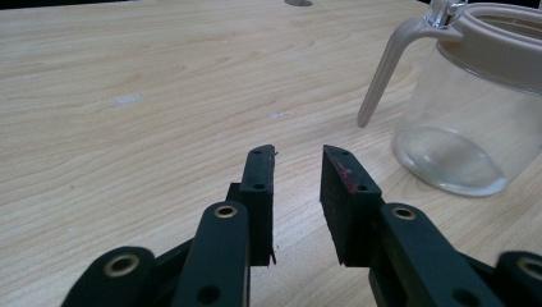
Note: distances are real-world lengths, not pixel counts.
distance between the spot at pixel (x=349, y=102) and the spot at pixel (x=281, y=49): 0.122 m.
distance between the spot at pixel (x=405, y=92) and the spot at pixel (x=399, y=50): 0.136 m.
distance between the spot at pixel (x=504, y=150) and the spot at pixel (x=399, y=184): 0.058 m.
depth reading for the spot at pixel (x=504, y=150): 0.152 m.
